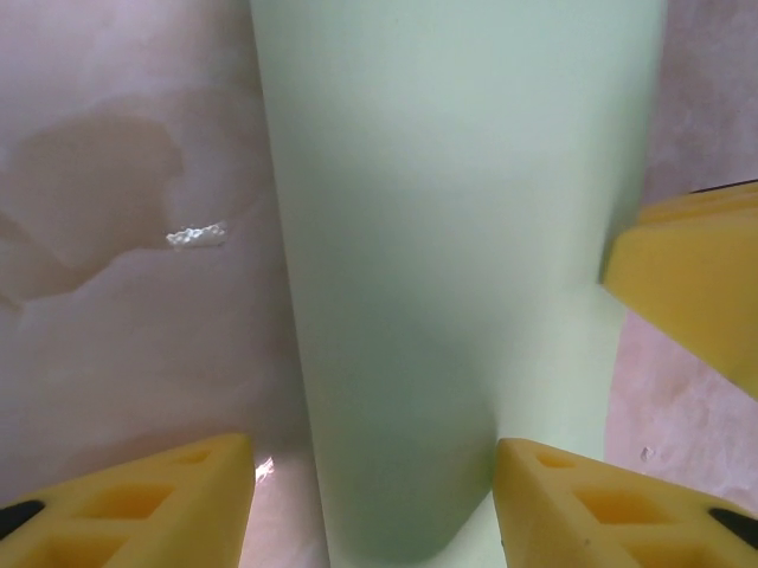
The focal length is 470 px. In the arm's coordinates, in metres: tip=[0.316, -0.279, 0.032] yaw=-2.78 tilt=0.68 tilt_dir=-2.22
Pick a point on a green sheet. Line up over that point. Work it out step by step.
Green sheet: pixel (458, 139)
Going straight down, the gripper lands at: (375, 457)
Error right in the picture ≈ 0.012 m
Error up in the picture ≈ 0.063 m
Picture right, in the arm's axes = (cos(yaw), sin(yaw)) = (cos(-2.78), sin(-2.78)) = (-0.935, -0.354)
Picture up, in the arm's axes = (-sin(yaw), cos(yaw)) = (0.354, -0.935)
Move = error right × picture right + error up × picture up = 0.012 × (-0.935, -0.354) + 0.063 × (0.354, -0.935) = (0.011, -0.063) m
Target = tip + move = (0.316, -0.279) + (0.011, -0.063) = (0.327, -0.342) m
Length of the move = √(0.011² + (-0.063)²) = 0.064 m
Already lined up (within 0.02 m)? 0.064 ≥ 0.02, so no
